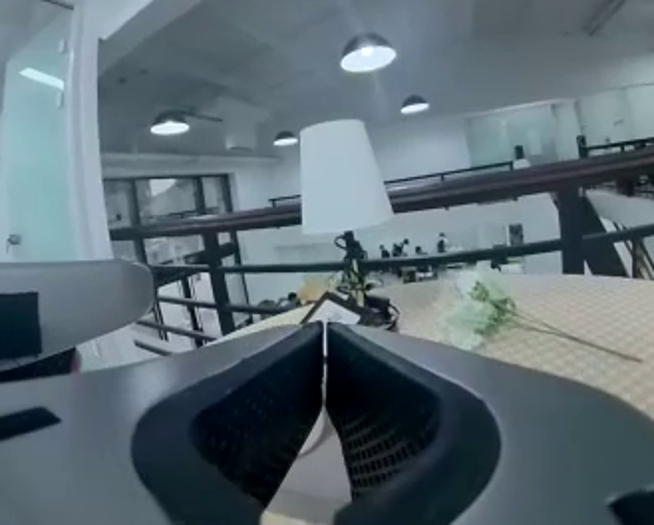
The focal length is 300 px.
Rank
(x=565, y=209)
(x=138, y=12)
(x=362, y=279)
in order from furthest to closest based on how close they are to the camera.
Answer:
(x=138, y=12) → (x=565, y=209) → (x=362, y=279)

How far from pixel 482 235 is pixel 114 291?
18.060ft

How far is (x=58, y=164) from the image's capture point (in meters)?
1.21

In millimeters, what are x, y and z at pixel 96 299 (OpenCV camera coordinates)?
(-81, 17, 94)

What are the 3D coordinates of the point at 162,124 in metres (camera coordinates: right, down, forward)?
(-2.127, -1.654, 3.217)

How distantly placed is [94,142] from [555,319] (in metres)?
1.98

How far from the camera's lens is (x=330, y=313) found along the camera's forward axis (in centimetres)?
54.3

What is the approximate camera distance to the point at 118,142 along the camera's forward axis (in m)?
3.74

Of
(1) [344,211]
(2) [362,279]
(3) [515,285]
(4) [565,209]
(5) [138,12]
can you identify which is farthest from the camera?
(5) [138,12]

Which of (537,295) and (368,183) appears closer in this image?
(368,183)

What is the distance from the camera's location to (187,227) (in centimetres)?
127.2

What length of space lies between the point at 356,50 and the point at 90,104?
2.00 meters

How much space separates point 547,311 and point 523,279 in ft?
0.56

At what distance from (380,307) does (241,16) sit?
3.47 meters

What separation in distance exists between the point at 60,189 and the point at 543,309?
1986mm

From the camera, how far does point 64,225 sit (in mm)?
1296

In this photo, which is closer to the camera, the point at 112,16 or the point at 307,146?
the point at 307,146

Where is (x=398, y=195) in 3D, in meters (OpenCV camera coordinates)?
(0.217, -0.195, 0.870)

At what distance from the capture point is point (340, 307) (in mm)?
536

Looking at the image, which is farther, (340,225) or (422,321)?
(422,321)

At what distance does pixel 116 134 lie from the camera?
3.68m

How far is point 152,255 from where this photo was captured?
486.5 cm

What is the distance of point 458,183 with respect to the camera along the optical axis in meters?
0.80
